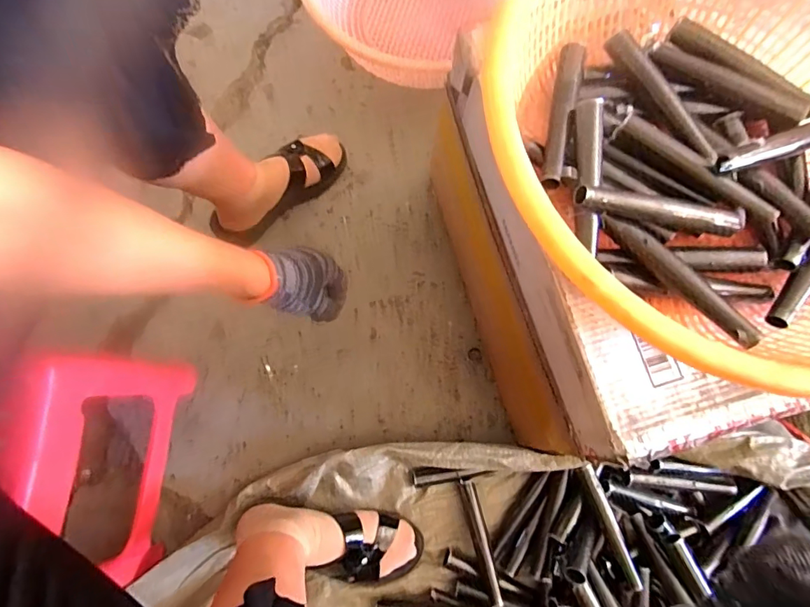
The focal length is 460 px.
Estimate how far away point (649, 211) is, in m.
0.366
